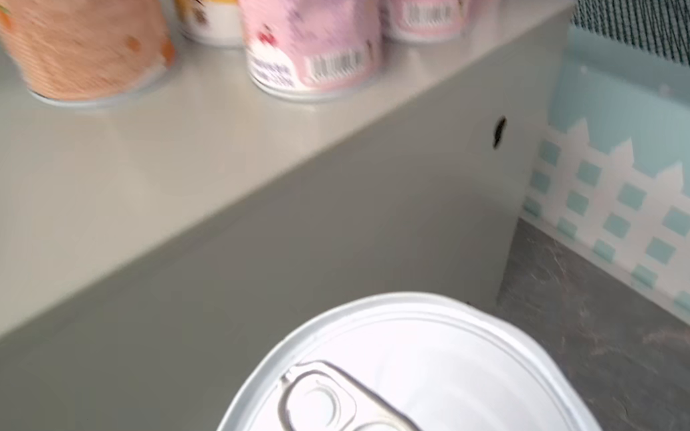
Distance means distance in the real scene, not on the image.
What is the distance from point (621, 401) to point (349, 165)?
1.418 ft

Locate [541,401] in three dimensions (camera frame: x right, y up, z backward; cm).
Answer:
(3.6, -3.2, -7.6)

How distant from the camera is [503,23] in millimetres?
279

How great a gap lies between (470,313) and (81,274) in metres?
0.144

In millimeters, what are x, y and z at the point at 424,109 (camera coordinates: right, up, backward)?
(45, 54, -243)

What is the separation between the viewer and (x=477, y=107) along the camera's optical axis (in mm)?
277

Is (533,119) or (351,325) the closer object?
(351,325)

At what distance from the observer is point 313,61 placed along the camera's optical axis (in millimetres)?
223

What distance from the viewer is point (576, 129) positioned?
0.553 metres

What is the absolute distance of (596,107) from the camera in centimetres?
51.8

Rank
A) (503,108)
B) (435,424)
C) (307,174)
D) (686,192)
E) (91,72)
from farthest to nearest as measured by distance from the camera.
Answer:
1. (686,192)
2. (503,108)
3. (91,72)
4. (307,174)
5. (435,424)

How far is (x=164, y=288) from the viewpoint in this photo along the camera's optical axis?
189 millimetres

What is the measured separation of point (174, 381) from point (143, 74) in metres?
0.146

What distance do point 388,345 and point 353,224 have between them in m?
0.167

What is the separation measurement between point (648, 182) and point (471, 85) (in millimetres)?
386

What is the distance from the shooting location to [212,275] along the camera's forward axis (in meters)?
0.202

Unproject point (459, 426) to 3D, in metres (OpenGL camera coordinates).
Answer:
(0.021, -0.036, -0.078)

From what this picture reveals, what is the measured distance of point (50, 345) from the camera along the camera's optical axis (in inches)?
6.64

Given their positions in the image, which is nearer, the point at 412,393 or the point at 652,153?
the point at 412,393

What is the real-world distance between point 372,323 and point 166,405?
0.569ft

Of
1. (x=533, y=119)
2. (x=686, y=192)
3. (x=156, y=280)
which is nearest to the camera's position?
(x=156, y=280)

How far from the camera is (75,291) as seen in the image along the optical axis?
0.547ft

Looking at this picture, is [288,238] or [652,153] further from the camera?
[652,153]
